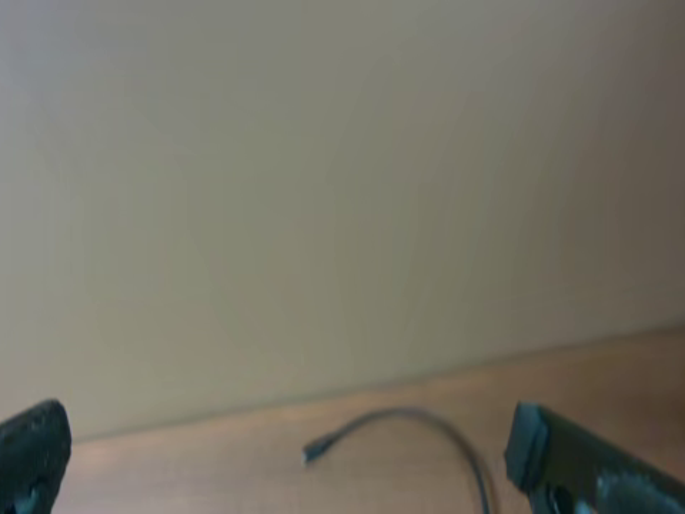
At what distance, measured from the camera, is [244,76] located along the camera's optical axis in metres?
0.387

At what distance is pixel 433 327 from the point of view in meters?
0.533

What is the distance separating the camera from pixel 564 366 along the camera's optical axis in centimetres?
53.0

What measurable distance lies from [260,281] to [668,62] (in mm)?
408

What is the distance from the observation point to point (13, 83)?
0.375 metres

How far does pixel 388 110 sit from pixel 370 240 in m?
0.129

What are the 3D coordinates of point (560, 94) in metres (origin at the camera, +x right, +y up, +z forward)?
(0.183, 0.137, 0.409)

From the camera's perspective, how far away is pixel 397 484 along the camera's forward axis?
0.458 meters

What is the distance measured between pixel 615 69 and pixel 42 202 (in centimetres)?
53.4

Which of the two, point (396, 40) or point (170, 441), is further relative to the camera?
point (170, 441)

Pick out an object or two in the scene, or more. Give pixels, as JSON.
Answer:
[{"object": "plug-ended strand", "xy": [407, 413]}]

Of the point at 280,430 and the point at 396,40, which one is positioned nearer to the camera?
the point at 396,40

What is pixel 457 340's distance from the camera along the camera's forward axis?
544 millimetres

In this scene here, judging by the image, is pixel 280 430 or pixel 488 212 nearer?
pixel 488 212

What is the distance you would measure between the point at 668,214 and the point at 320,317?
14.02 inches

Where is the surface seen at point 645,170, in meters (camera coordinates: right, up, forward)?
(0.275, 0.079, 0.447)

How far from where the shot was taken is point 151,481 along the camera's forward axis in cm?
52.5

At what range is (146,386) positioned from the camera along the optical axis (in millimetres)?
561
